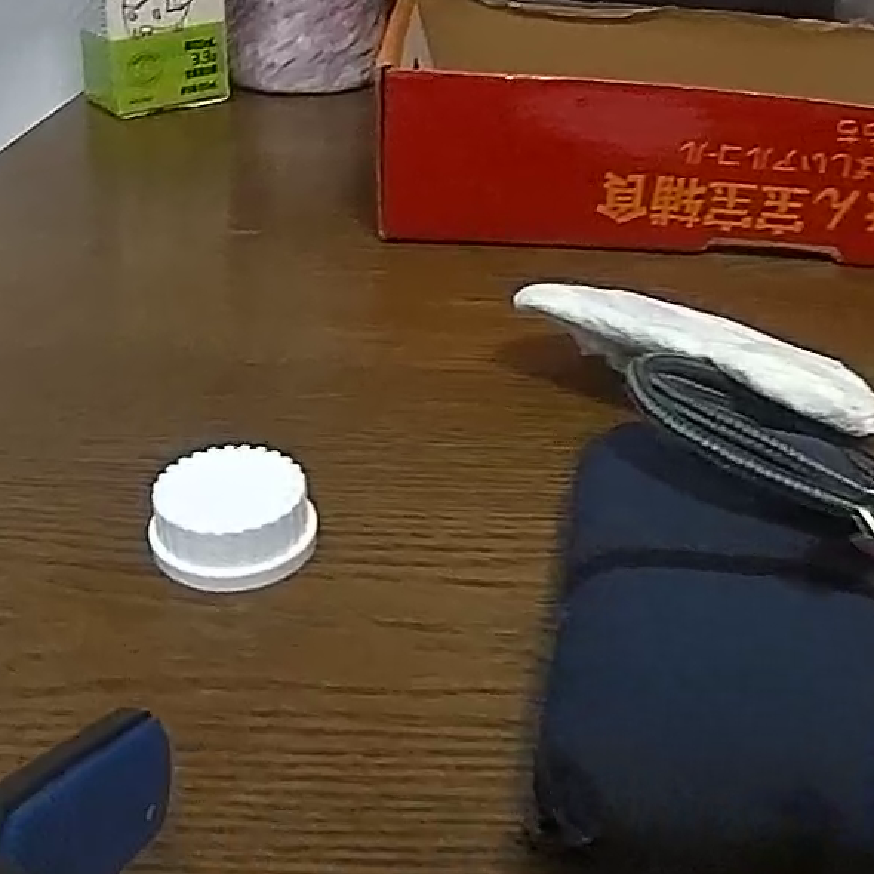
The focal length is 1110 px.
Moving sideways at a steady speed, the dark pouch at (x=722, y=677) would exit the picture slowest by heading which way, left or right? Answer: left
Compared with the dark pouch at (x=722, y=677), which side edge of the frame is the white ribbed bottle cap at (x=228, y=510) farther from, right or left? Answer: right
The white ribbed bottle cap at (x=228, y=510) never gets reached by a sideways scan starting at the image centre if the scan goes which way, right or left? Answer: right
